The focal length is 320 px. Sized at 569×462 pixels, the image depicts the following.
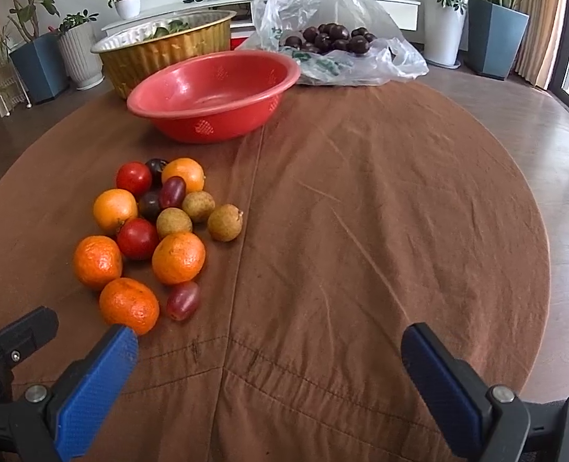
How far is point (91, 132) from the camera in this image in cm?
38.2

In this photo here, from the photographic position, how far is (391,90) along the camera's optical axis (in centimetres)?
41.4

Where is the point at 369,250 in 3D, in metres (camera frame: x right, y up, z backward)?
(0.061, -0.014, -0.225)

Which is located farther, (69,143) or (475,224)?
(69,143)

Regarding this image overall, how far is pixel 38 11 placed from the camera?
1.445m

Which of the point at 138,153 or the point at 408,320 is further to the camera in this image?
the point at 138,153

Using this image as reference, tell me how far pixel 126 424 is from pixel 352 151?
0.298m

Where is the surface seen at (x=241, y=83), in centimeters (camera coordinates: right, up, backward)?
(-5.5, 19.9, -39.6)

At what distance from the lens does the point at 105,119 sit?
40.3cm

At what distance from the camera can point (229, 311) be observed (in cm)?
19.7

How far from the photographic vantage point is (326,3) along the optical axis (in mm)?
424

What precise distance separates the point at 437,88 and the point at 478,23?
0.680m

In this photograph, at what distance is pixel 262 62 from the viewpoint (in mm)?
372

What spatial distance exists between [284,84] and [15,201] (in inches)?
13.73

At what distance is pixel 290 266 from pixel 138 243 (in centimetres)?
11.0

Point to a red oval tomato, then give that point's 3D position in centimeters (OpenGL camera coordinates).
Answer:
(183,301), at (-6.3, -4.4, -18.9)

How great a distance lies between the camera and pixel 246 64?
1.260 ft
